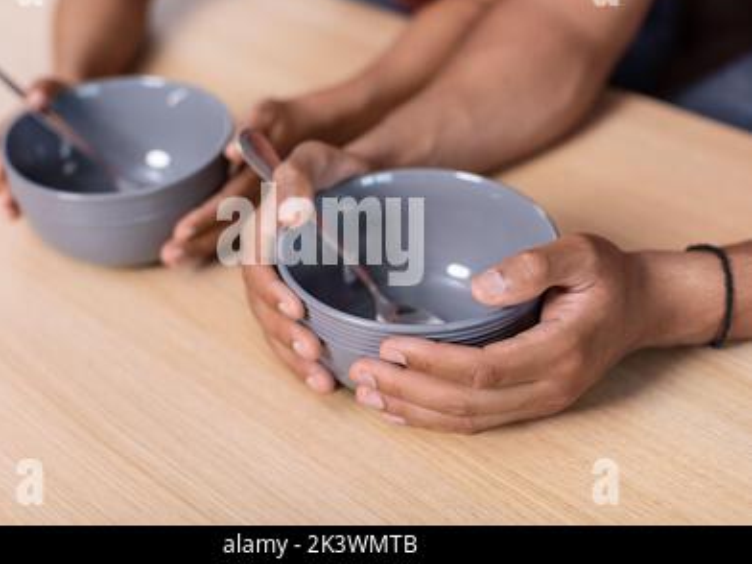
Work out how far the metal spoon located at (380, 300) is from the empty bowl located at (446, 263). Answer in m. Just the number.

0.05

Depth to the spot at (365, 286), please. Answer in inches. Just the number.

32

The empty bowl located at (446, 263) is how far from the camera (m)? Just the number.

0.83

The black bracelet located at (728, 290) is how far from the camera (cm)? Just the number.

77

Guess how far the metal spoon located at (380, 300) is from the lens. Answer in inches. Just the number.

32

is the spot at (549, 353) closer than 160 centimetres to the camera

yes

